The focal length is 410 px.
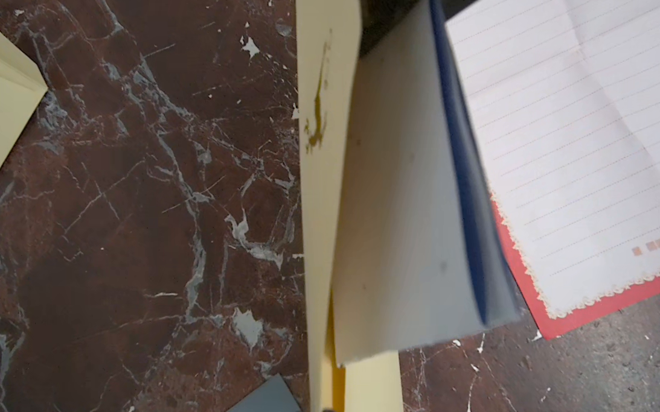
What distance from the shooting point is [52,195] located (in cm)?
25.0

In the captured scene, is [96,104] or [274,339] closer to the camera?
[274,339]

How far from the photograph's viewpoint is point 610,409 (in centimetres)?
20.7

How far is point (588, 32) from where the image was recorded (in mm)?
230

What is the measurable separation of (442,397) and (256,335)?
0.104m

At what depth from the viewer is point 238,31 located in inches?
9.96

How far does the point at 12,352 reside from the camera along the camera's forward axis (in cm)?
23.8

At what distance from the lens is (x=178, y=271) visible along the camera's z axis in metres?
0.236

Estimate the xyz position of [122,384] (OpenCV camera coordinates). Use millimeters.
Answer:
(-118, 95, 230)

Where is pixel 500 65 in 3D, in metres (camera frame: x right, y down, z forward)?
(0.095, -0.074, 0.229)

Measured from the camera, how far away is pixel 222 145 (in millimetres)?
244

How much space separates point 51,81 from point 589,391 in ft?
1.173

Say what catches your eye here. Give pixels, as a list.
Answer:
- cream envelope [323,30]

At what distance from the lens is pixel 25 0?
0.890 feet

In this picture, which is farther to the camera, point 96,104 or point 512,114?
point 96,104

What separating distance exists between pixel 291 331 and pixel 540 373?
0.130m

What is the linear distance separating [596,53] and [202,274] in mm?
250
